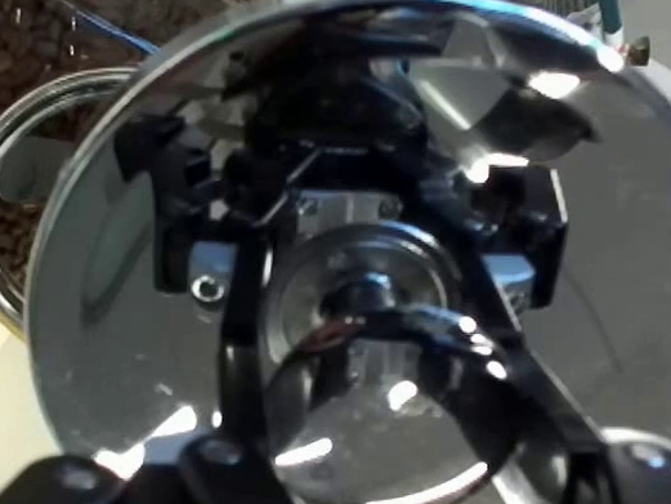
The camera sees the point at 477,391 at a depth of 16.4 centimetres.
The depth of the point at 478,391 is 16.4 centimetres.
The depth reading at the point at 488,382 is 16.3 centimetres.
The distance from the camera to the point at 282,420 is 15.9 centimetres.
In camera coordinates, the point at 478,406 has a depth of 16.7 centimetres.
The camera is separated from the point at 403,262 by 19.2 centimetres.
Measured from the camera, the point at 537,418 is 14.7 centimetres away.
